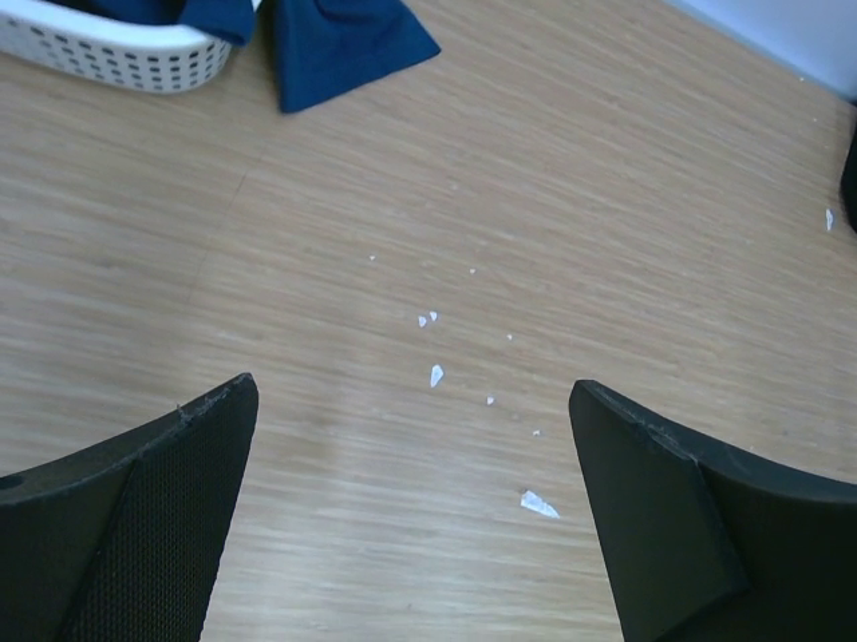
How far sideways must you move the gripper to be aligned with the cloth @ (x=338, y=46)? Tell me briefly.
0.065 meters left, approximately.
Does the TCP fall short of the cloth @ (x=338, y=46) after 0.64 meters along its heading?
no
